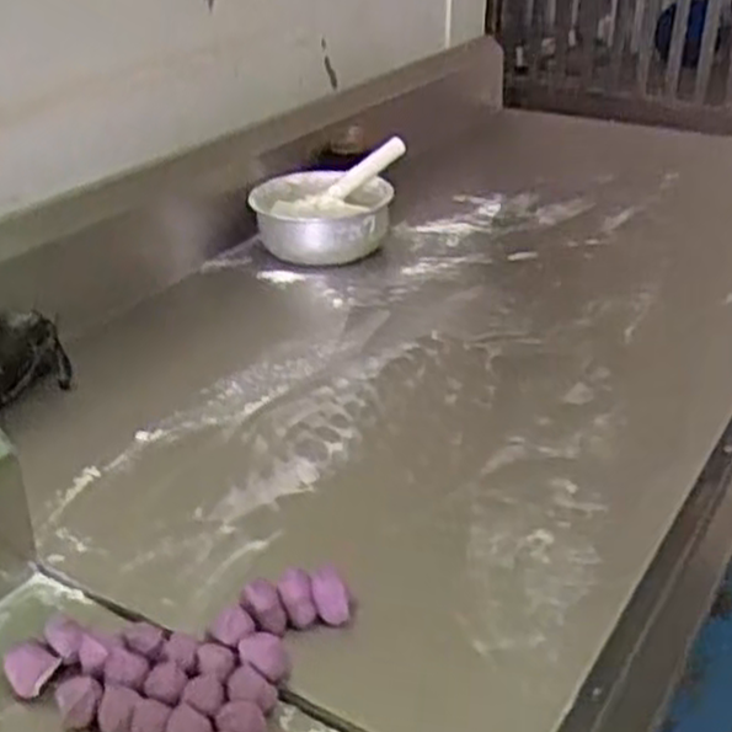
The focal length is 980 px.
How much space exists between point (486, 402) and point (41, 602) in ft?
1.56

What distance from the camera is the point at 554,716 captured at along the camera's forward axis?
653 millimetres

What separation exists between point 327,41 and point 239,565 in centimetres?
137.5

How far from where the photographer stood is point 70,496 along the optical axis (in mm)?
863

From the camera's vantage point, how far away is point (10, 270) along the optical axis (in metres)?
1.22

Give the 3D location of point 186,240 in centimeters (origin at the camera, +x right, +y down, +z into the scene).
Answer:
(-25.1, -17.6, 135.8)

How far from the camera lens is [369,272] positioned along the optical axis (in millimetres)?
1320

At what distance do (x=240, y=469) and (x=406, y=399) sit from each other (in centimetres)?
19.9

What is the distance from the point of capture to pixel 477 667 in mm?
690

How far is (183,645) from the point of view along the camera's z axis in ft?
2.24

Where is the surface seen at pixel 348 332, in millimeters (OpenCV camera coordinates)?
(-20, -39, 1154)

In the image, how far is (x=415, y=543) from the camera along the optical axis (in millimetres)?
800

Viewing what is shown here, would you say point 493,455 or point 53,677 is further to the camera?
point 493,455

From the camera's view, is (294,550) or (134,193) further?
(134,193)

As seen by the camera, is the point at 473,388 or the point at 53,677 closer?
the point at 53,677

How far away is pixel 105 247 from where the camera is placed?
1.28 m

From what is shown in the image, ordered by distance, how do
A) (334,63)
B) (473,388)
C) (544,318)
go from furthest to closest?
(334,63), (544,318), (473,388)

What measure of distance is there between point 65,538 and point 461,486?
0.34 meters

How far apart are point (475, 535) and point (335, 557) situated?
12.1cm

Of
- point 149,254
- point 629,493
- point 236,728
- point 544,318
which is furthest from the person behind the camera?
point 149,254

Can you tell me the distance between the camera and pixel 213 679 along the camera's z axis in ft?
2.14

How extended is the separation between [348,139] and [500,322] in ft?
1.84

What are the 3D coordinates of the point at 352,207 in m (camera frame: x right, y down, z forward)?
(-0.019, -0.228, 1.402)
